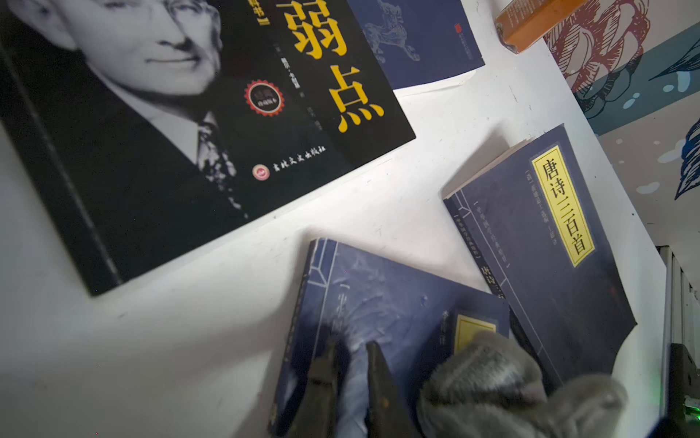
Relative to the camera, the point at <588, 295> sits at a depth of 204 millimeters.
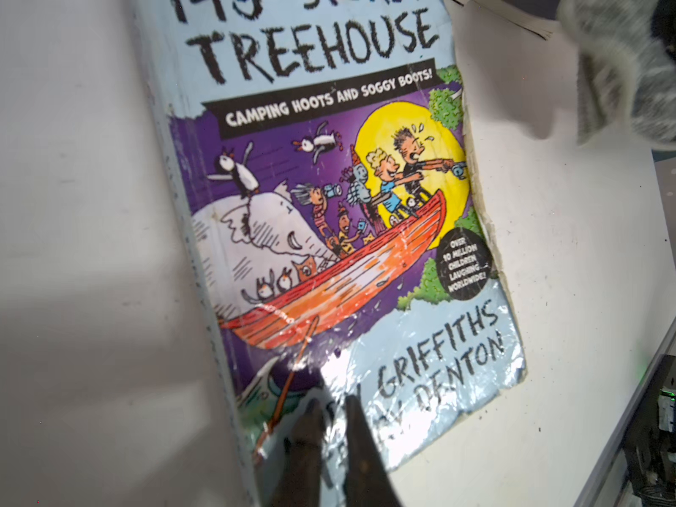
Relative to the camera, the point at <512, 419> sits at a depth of 195 millimeters.
